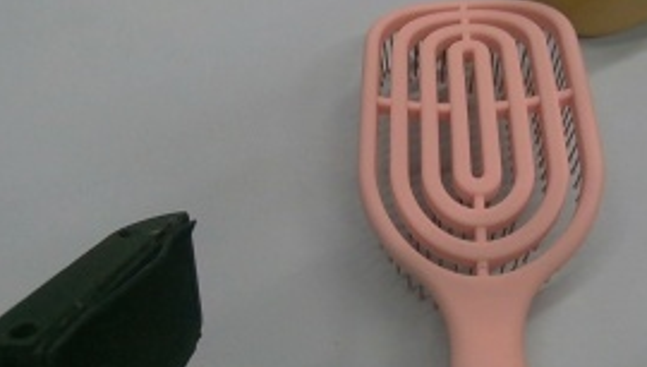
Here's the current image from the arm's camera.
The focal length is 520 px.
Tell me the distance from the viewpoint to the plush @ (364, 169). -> I don't see the plush anywhere in the frame.
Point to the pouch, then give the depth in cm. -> This photo doesn't show any pouch.
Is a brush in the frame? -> Yes.
